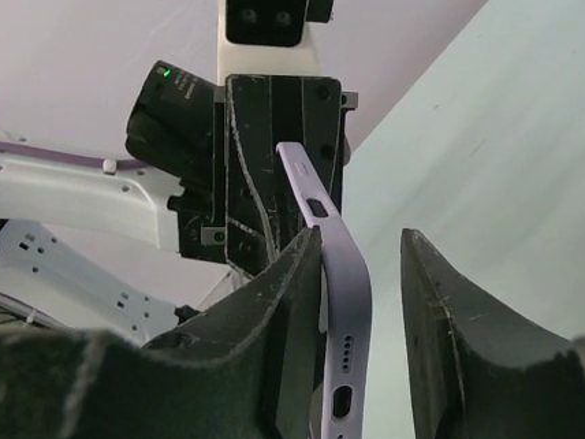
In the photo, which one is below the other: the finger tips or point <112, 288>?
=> Point <112, 288>
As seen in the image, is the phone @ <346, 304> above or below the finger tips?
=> Below
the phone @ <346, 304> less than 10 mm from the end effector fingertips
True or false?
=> False
